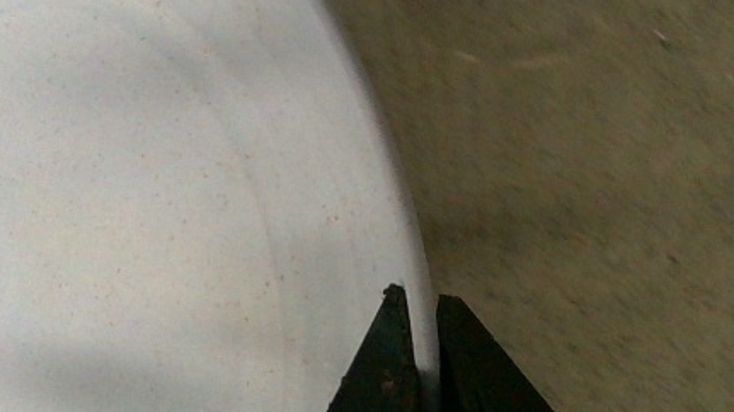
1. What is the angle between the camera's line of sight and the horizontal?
68 deg
